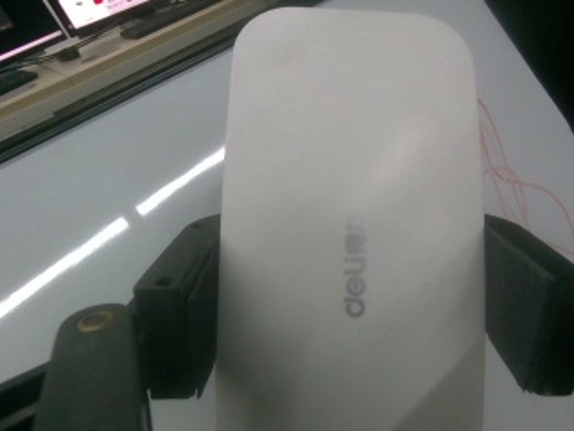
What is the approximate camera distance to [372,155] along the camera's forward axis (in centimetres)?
8.9

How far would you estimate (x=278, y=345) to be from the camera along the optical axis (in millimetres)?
82

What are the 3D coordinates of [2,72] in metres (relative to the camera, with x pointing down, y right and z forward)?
(-0.493, -0.980, 1.400)

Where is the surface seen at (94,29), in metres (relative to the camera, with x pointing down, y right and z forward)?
(-0.673, -0.696, 1.447)

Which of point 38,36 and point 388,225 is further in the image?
point 38,36

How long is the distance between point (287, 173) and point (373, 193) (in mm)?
20

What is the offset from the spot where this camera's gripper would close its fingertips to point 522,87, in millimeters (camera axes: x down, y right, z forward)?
(-89, 132, 123)

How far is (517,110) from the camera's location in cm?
23.2

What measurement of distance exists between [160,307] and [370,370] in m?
0.044

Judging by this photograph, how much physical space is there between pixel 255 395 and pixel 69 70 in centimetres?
144.8

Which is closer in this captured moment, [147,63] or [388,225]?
[388,225]

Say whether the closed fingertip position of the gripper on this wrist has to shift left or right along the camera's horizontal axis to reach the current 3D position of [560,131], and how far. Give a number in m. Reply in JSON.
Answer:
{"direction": "right", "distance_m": 0.159}

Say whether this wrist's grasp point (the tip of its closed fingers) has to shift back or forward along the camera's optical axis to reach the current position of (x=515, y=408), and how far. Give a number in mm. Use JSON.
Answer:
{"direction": "forward", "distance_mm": 74}

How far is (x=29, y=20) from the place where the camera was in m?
1.363

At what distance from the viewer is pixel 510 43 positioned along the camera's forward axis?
239mm

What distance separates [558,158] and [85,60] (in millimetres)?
1430

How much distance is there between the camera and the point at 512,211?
0.717 feet

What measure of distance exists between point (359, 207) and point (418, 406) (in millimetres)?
44

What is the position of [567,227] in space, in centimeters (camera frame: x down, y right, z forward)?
(0.7, 17.1, 22.5)

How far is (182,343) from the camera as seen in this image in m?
0.070

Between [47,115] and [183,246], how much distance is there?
1293mm

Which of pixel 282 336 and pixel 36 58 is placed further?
pixel 36 58

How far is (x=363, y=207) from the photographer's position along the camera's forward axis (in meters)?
0.086

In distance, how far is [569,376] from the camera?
0.220 feet

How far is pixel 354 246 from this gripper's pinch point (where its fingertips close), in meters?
0.028
